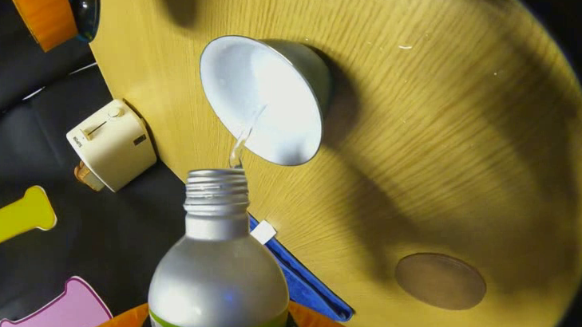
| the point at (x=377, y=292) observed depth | 29.6 cm |
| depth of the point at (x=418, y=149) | 14.0 cm |
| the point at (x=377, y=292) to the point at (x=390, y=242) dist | 14.0 cm |
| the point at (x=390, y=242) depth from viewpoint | 21.5 cm |
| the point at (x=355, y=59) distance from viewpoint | 12.8 cm |
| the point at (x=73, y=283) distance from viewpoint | 31.3 cm |
